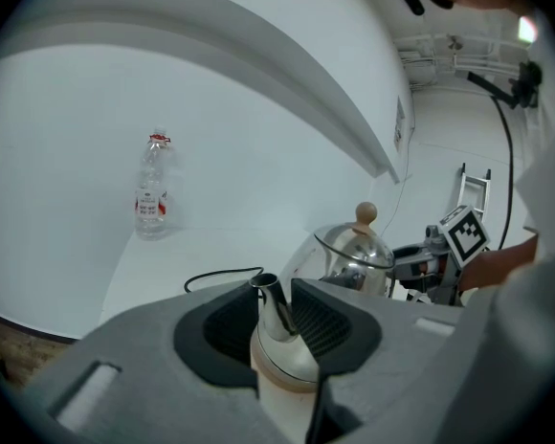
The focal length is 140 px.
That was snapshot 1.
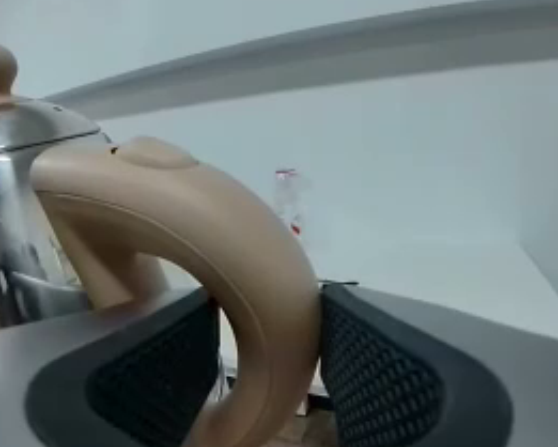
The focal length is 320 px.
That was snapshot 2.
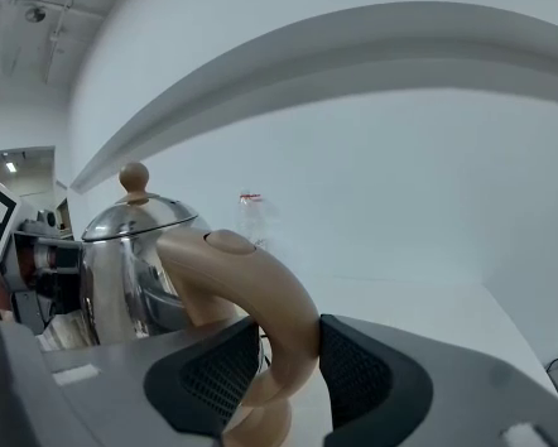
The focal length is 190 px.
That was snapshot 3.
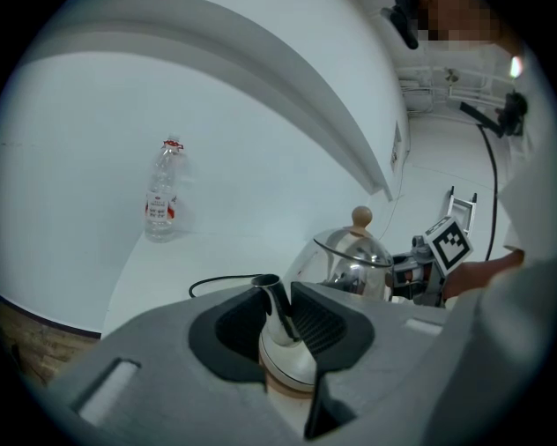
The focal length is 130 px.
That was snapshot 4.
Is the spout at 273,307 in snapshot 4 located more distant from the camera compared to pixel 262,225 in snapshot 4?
No
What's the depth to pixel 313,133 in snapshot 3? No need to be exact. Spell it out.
Four hundred ninety-five millimetres
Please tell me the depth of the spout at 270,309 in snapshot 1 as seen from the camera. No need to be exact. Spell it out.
One hundred two millimetres
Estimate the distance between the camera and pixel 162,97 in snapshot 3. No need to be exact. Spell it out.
Six hundred twenty-seven millimetres
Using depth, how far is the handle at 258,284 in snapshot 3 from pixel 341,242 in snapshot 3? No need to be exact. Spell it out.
Four hundred ninety-one millimetres
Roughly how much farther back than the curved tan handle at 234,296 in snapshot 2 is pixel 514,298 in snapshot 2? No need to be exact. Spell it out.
Five hundred seventy-one millimetres
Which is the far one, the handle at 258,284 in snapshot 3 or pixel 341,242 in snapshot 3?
Pixel 341,242 in snapshot 3
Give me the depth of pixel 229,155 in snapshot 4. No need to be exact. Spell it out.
Four hundred forty-three millimetres
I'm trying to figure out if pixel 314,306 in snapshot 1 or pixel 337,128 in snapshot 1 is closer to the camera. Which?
Pixel 314,306 in snapshot 1
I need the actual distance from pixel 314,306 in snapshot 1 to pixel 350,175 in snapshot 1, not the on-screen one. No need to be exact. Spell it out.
One thousand ninety-nine millimetres
